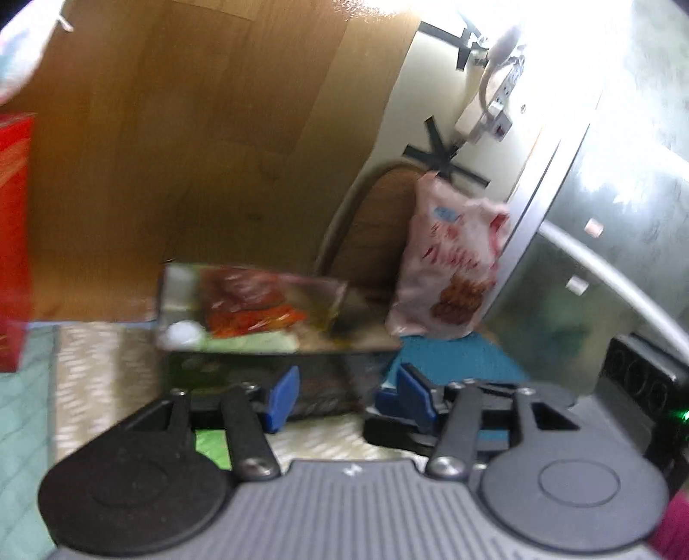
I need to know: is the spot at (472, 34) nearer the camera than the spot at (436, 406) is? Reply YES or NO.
NO
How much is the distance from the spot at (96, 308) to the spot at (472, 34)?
approx. 23.0 inches
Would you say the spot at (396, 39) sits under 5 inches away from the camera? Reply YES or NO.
NO
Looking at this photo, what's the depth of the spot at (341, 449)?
approx. 10.2 inches
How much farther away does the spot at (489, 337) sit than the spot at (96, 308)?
approx. 14.3 inches
